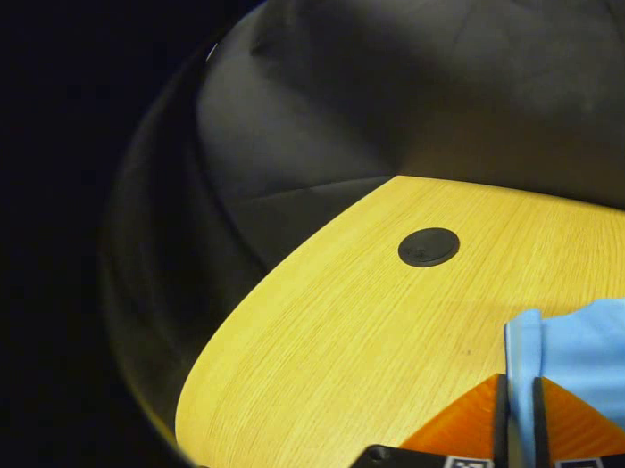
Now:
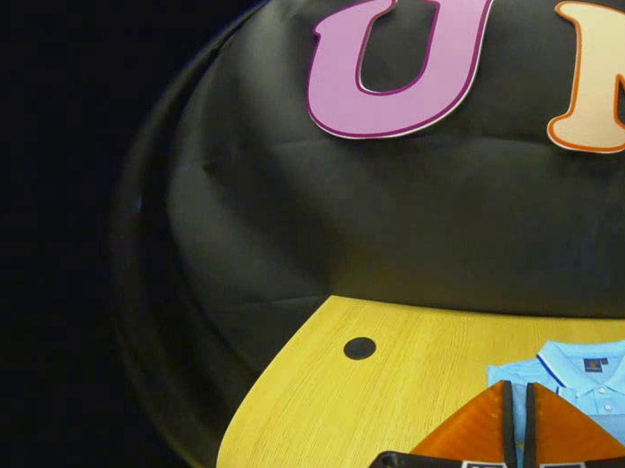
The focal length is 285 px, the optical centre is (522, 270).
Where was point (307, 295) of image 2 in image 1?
[363, 176]
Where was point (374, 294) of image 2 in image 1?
[468, 170]
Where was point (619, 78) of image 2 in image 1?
out of view
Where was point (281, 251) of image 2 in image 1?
[332, 113]
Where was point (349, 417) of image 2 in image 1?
[381, 383]
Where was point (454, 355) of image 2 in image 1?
[608, 270]
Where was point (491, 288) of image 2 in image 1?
out of view
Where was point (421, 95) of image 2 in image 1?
out of view
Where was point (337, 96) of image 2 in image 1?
out of view
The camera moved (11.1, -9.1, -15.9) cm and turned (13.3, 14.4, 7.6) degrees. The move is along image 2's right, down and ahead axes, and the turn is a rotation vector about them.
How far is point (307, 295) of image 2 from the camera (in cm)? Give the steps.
Same point in image 1: (363, 176)
Lens distortion: too large to triangulate
Depth by eye ≈ 42.9 cm
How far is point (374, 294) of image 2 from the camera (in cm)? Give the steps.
Same point in image 1: (468, 170)
Lens distortion: too large to triangulate
Depth by eye ≈ 44.5 cm
